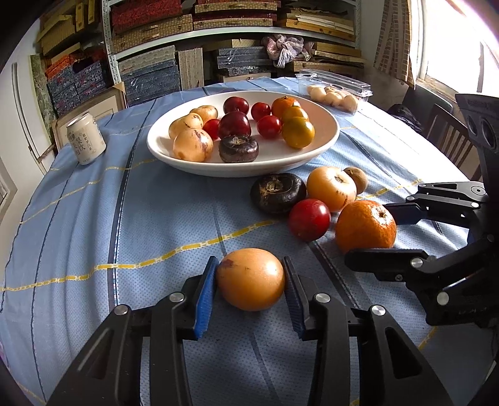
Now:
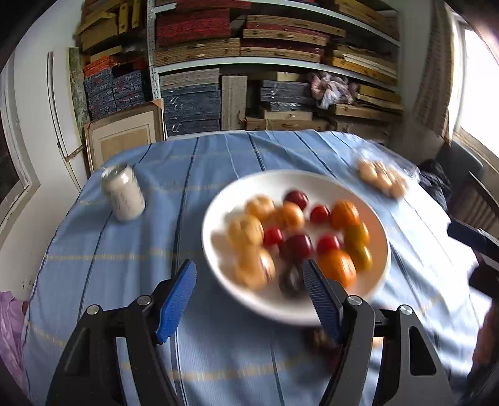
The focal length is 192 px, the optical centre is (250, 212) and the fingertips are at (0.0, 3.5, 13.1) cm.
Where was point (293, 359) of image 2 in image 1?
[241, 225]
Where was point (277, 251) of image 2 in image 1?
[218, 138]
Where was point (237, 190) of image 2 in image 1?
[183, 107]
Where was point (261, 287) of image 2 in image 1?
[199, 158]
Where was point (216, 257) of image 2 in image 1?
[159, 148]
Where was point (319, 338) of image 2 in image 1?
[265, 187]
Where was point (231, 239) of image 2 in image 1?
[172, 131]
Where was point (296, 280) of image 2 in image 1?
[233, 144]
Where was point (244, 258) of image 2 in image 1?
[181, 136]
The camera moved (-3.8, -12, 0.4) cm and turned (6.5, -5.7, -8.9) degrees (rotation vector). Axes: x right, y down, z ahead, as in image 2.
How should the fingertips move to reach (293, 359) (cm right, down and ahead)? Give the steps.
Match in image 1: (241, 225)
Lens distortion: too large to triangulate
Depth ≈ 14.9 cm
Right of the camera ≈ 4.3 cm
Down from the camera ≈ 14.8 cm
From the fingertips = (right, down, depth) − fingertips = (4.3, 14.8, 14.9) − (0.0, 3.5, 13.1) = (4.3, 11.3, 1.8) cm
Would the fingertips close on that exact spot? no
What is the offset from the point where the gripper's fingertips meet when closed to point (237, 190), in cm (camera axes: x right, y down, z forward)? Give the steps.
Match in image 1: (183, 107)
Lens distortion: too large to triangulate
Depth ≈ 29.8 cm
Right of the camera = (x − centre x) × depth / focal length = (237 − 250) × 29.8 / 192 = -2.0 cm
Down from the camera = (y − centre y) × depth / focal length = (190 − 212) × 29.8 / 192 = -3.4 cm
From the fingertips = (right, down, depth) − fingertips = (-2.0, -3.4, 29.8) − (0.0, 3.5, 13.1) = (-2.0, -6.9, 16.7) cm
Would the fingertips close on that exact spot? no
